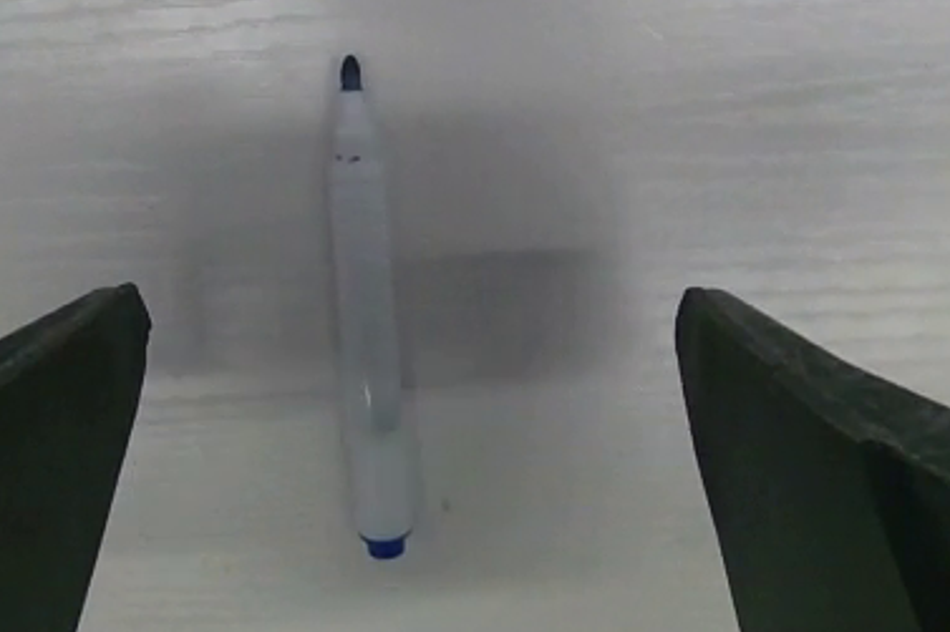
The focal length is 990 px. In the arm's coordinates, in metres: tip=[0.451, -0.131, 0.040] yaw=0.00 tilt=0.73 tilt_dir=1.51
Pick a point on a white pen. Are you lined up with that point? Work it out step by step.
White pen: at (381, 449)
Where the gripper would land if lowered straight down: (408, 275)
Gap right in the picture ≈ -0.005 m
Gap up in the picture ≈ -0.032 m
Picture right, in the arm's axes = (cos(yaw), sin(yaw)) = (cos(0.00), sin(0.00)) = (1.000, 0.000)
Picture up, in the arm's axes = (-sin(yaw), cos(yaw)) = (0.000, 1.000)
Move = gap right × picture right + gap up × picture up = -0.005 × (1.000, 0.000) + (-0.032) × (0.000, 1.000) = (-0.005, -0.032) m
Goal = tip + move = (0.451, -0.131) + (-0.005, -0.032) = (0.446, -0.163) m
Distance to move = √((-0.005)² + (-0.032)²) = 0.032 m
Lined up (within 0.02 m)? 0.032 ≥ 0.02, so no
